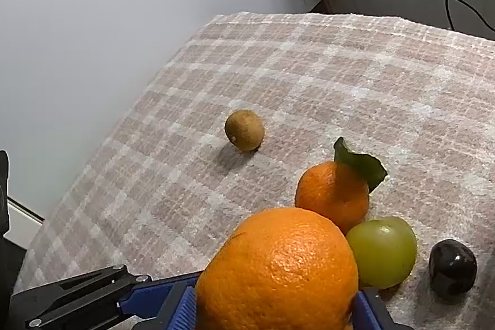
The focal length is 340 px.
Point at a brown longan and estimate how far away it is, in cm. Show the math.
Position in the image: (244, 130)
Edge pixels: (229, 114), (260, 145)
Size in the image = √((260 - 229)² + (145 - 114)²) = 44 px
Real size ≈ 3.0 cm
Depth = focal length × real size / size in the image = 340 × 3.0 / 44 = 23.2 cm
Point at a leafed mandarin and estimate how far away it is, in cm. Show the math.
Position in the image: (332, 194)
Edge pixels: (311, 167), (369, 200)
Size in the image = √((369 - 311)² + (200 - 167)²) = 67 px
Real size ≈ 3.3 cm
Depth = focal length × real size / size in the image = 340 × 3.3 / 67 = 16.7 cm
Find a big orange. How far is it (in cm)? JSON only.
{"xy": [277, 286], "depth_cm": 10.6}
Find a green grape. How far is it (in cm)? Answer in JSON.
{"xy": [382, 252], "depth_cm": 14.1}
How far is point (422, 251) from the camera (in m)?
0.157
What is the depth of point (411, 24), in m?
0.238
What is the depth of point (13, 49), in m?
0.253
